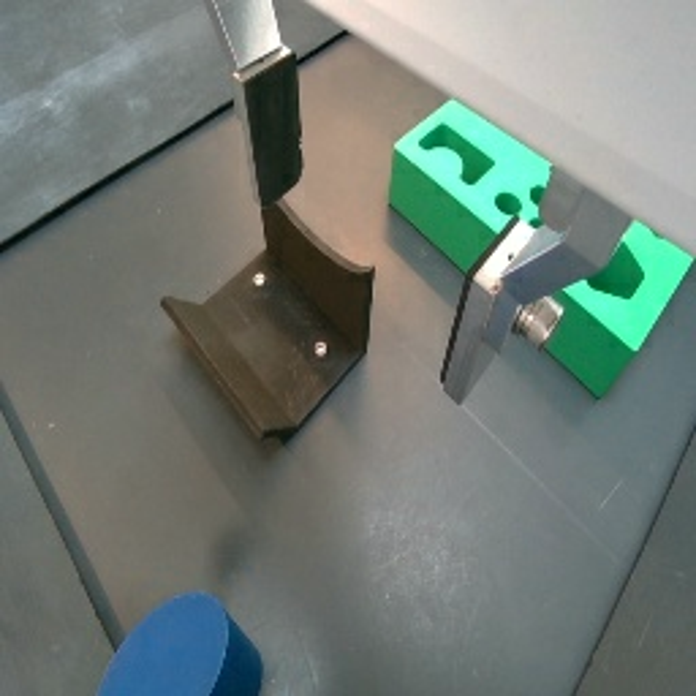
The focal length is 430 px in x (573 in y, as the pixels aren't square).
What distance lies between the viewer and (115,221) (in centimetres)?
40.6

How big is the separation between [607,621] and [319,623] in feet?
0.585

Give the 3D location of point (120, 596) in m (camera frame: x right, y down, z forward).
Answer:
(-0.137, 0.117, 0.263)

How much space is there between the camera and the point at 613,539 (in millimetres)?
282

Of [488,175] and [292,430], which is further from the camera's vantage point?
[488,175]

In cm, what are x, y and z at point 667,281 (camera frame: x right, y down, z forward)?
(24.6, -3.7, 31.5)

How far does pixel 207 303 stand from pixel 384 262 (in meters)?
0.158

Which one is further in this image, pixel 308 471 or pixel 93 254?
pixel 93 254

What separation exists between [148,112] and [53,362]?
0.734 feet

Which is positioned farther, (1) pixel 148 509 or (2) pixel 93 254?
(2) pixel 93 254

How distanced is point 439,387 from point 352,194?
181 mm

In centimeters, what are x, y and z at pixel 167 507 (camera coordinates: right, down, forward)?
(-11.8, 8.2, 28.8)

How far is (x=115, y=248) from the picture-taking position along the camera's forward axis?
0.391 m

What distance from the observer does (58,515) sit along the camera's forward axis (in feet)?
0.932

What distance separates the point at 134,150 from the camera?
1.433 feet

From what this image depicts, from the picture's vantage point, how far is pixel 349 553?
0.907ft

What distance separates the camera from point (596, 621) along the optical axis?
10.23 inches

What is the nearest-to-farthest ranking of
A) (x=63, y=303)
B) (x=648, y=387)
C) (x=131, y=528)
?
(x=131, y=528) → (x=648, y=387) → (x=63, y=303)

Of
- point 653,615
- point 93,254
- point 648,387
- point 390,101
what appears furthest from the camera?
point 390,101

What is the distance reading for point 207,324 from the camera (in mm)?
334

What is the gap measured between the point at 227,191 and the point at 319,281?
155 millimetres

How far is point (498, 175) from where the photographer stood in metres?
0.364

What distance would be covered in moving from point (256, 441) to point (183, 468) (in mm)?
53
